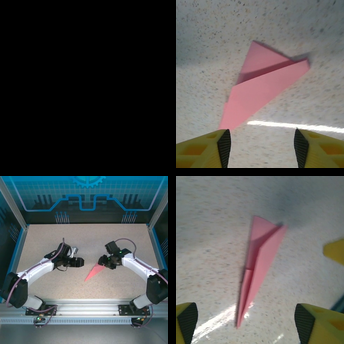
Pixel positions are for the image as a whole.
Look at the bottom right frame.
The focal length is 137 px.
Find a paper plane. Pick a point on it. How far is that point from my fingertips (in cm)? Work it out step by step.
Where the fingertips would meet: at (245, 309), depth ~ 9.3 cm
Paper plane: at (259, 267), depth ~ 23.1 cm
Forward = object depth - fingertip depth = 23.1 - 9.3 = 13.8 cm
Right of the fingertips ~ 2.6 cm
Down from the fingertips ~ -2.2 cm
Straight-line distance = sqrt(forward**2 + right**2 + down**2) = sqrt(13.8**2 + 2.6**2 + (-2.2)**2) = 14.2 cm
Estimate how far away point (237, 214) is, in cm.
23.2
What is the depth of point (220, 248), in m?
0.213
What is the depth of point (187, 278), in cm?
18.6
